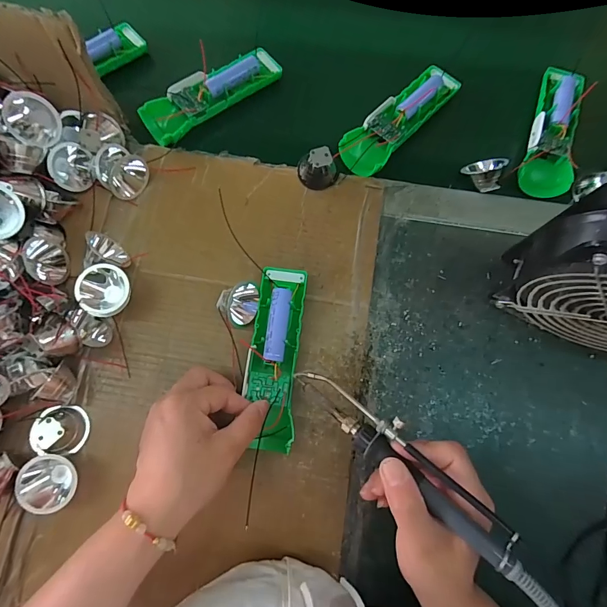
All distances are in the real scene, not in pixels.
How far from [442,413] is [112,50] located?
19.90 inches

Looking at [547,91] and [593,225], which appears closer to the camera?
[593,225]

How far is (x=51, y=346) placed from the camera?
301 mm

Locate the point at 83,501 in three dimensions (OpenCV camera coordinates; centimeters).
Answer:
(-18.4, 16.6, 31.1)

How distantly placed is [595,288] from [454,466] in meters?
0.155

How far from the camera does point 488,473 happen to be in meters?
0.331

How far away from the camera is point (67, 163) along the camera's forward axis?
0.362 m

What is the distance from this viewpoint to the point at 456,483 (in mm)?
237

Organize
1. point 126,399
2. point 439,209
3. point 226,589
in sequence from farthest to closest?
1. point 439,209
2. point 126,399
3. point 226,589

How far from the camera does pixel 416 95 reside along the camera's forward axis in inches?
14.76

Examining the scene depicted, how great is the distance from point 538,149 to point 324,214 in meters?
0.214

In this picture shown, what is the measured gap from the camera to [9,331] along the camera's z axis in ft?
0.959

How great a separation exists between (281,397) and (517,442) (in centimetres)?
21.7

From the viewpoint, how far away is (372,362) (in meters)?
0.351

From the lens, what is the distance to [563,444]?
0.331 metres

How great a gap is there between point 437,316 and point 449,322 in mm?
13

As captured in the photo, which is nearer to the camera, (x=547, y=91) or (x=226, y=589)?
(x=226, y=589)

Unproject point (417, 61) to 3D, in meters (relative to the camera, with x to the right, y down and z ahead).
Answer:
(0.129, -0.274, 0.421)

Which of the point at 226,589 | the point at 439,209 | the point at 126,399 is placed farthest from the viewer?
the point at 439,209

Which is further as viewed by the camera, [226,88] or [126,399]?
[226,88]

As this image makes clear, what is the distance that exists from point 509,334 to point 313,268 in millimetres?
196

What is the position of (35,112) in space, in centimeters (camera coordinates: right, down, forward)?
(-23.8, -17.0, 32.9)

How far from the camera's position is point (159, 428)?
0.252 metres
